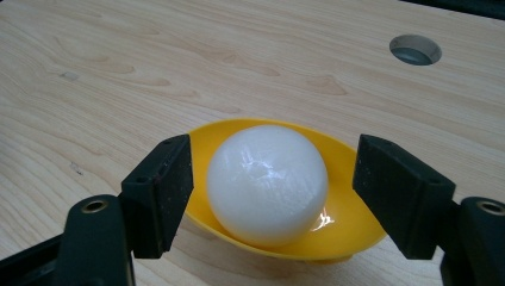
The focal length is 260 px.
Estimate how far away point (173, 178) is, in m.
0.081
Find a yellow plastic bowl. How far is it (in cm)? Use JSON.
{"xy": [345, 231], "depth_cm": 14.2}
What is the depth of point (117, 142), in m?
0.230
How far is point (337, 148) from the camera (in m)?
0.153
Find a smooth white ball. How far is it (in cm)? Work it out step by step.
Pixel: (267, 175)
Opposite edges: (267, 125), (267, 246)
Apparent size = 246 - 125 = 121 px
True size: about 6.5 cm
Distance = focal length * true size / apparent size = 260 * 6.5 / 121 = 14.0 cm
